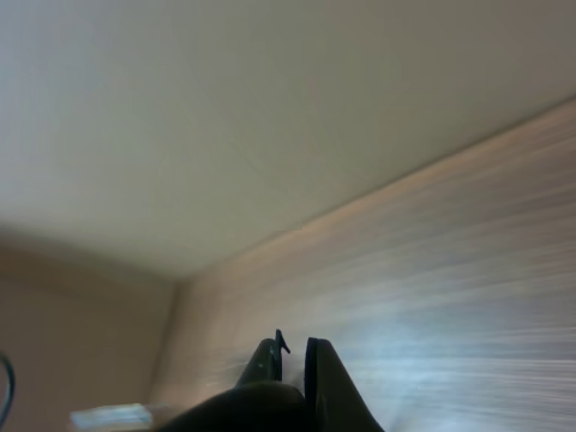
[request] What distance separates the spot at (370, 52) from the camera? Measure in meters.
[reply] 0.36m
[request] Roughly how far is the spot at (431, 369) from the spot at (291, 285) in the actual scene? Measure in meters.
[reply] 0.30m
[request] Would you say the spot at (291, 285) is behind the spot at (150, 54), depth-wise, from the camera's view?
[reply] yep
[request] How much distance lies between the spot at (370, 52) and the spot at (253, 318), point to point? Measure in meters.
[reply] 0.49m
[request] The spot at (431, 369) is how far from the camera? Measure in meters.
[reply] 0.37m
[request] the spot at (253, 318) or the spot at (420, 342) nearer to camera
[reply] the spot at (420, 342)
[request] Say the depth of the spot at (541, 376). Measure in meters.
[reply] 0.29m
